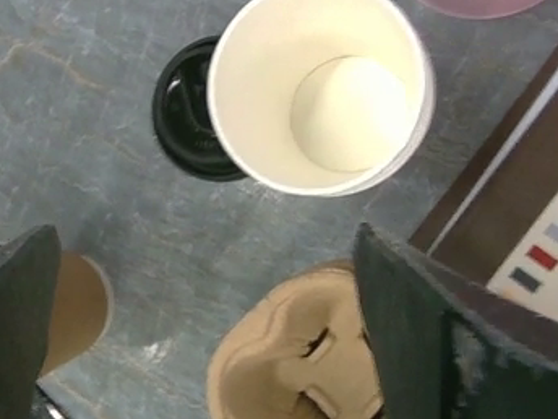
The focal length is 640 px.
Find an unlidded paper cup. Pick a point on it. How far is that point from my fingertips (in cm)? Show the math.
Where the fingertips would meet: pixel (206, 239), depth ≈ 14.9 cm
Unlidded paper cup: pixel (320, 80), depth ≈ 33.8 cm
Ahead = object depth − fingertip depth = 33.8 − 14.9 = 18.9 cm
Right of the fingertips ≈ 5.8 cm
Down from the fingertips ≈ -5.8 cm
Total distance = √(ahead² + right² + down²) = √(18.9² + 5.8² + (-5.8)²) = 20.6 cm
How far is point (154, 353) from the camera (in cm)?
39.4
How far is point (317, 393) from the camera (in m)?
0.317
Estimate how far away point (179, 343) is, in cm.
38.9
